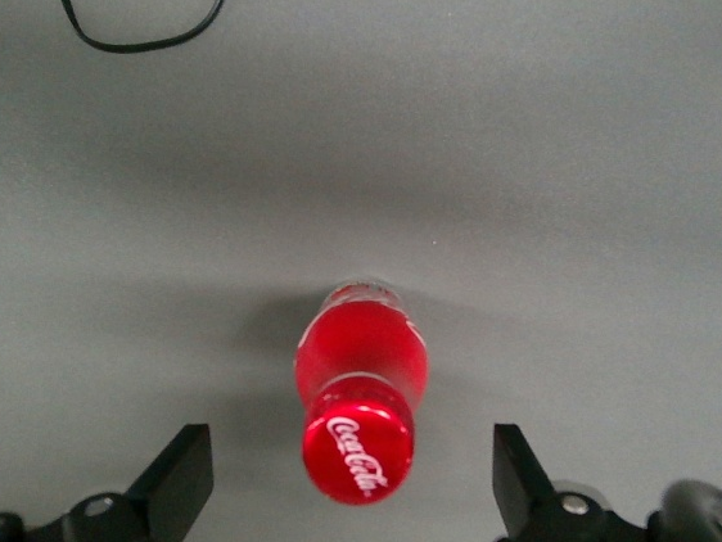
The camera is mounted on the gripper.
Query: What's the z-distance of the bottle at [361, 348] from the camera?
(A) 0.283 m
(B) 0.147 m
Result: B
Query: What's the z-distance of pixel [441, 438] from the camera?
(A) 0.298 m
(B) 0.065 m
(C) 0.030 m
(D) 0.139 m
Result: A
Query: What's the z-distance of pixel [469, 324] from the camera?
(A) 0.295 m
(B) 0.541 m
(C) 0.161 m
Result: A
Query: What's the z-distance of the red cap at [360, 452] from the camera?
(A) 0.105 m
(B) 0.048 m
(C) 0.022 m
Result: A
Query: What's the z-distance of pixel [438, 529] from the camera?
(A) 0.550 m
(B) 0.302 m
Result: B
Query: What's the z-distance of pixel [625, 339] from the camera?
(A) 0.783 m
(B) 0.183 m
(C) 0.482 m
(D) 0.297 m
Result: D
